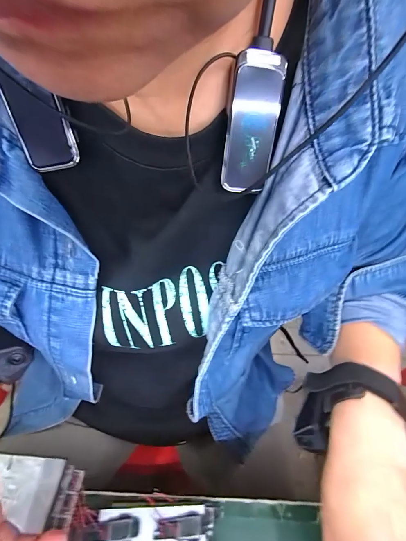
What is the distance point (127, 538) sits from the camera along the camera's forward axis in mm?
214

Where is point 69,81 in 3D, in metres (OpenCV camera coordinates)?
(-0.036, -0.051, 0.079)

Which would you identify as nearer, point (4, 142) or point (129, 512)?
point (4, 142)

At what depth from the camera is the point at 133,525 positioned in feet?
0.72

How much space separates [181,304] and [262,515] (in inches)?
7.55

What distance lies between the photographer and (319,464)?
0.48 metres

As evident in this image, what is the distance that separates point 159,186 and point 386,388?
0.764ft

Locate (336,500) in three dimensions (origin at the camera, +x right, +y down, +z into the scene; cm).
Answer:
(9.0, 15.5, 19.5)

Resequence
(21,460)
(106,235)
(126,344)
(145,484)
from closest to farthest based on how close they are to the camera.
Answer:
1. (106,235)
2. (126,344)
3. (21,460)
4. (145,484)

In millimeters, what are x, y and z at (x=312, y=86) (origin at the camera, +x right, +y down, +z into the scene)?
(53, -88, 139)

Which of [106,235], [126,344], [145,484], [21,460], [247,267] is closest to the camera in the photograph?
[247,267]

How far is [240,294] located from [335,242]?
9.1 cm

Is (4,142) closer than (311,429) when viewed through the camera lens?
Yes

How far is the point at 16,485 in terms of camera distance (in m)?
0.23

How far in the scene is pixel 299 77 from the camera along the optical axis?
14.3 centimetres

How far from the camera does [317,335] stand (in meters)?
0.31

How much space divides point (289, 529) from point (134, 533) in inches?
4.86

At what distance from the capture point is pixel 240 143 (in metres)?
0.15

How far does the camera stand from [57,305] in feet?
0.62

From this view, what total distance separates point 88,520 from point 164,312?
0.17 meters

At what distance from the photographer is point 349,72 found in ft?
0.42

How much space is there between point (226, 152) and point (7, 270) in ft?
0.49

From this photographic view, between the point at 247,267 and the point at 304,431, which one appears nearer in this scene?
the point at 247,267
